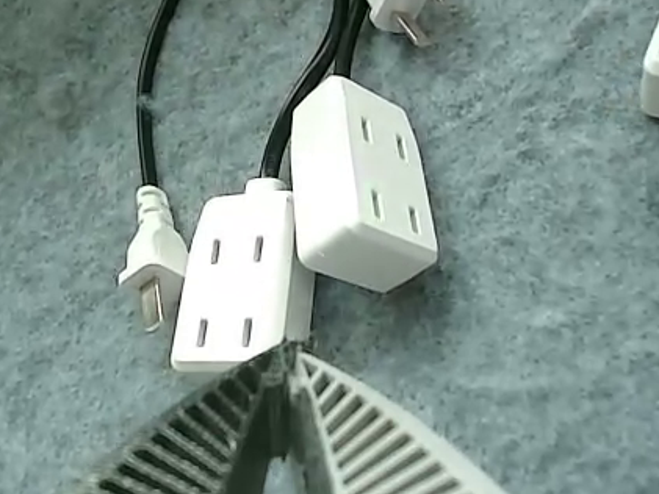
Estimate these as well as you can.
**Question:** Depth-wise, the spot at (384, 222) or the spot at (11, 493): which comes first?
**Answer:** the spot at (384, 222)

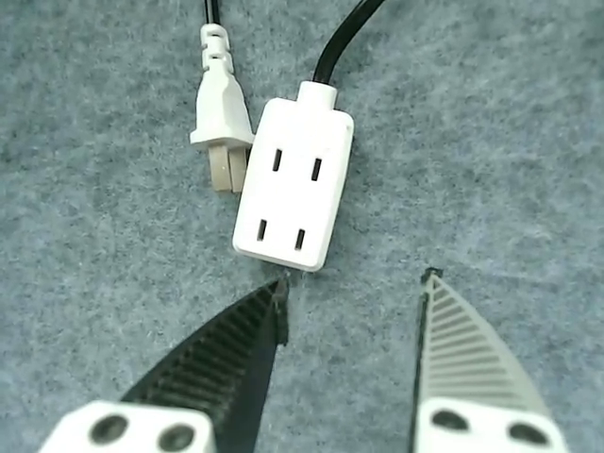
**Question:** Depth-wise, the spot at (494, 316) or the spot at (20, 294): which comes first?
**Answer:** the spot at (494, 316)

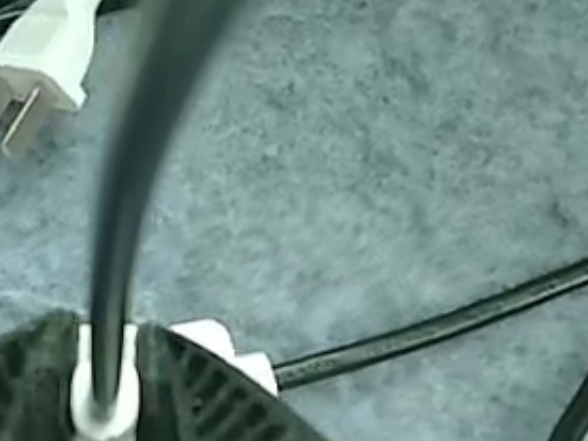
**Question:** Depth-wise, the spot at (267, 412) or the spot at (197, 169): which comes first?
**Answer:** the spot at (267, 412)

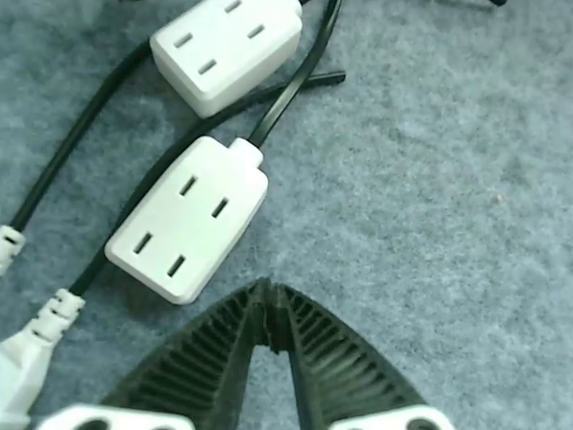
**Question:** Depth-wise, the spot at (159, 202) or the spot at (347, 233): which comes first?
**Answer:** the spot at (159, 202)

